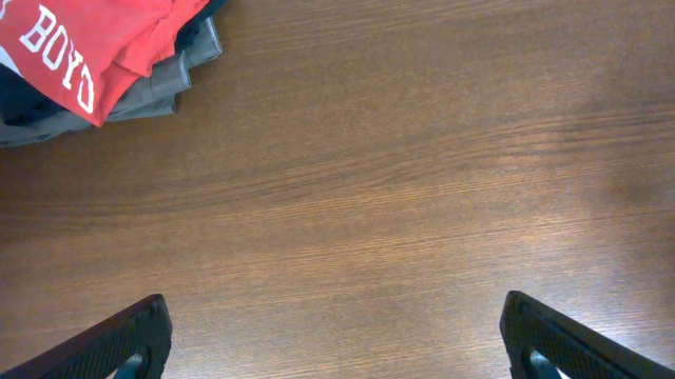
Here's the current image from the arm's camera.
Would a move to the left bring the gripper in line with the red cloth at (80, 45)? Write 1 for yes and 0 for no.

1

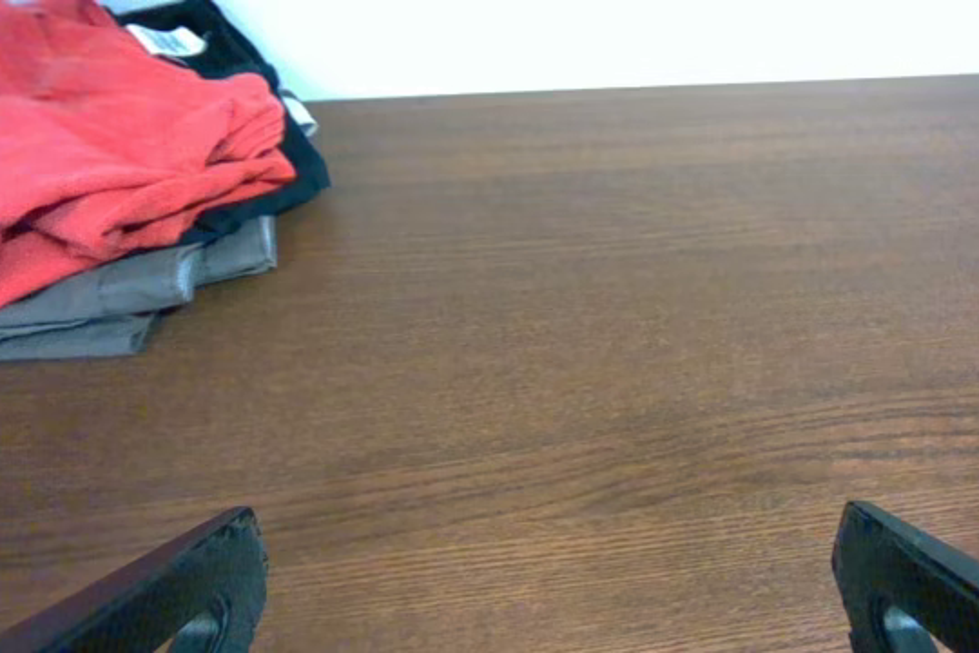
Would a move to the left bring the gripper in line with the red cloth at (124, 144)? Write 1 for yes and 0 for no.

1

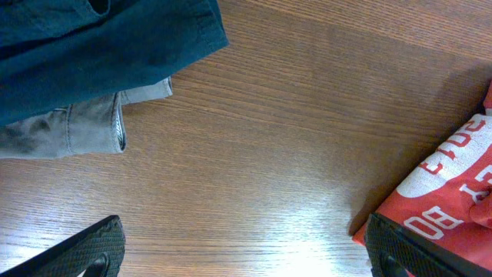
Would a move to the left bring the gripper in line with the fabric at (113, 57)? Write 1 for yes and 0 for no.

1

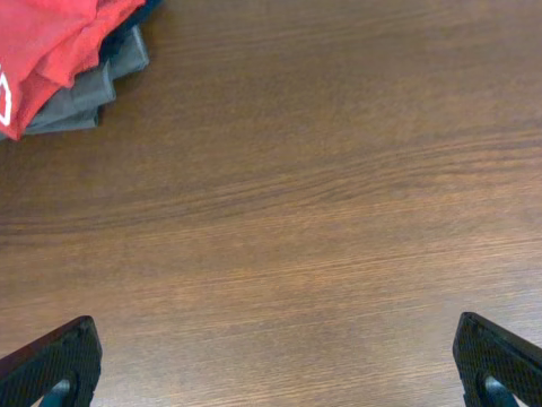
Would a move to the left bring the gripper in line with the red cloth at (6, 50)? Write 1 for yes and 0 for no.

1

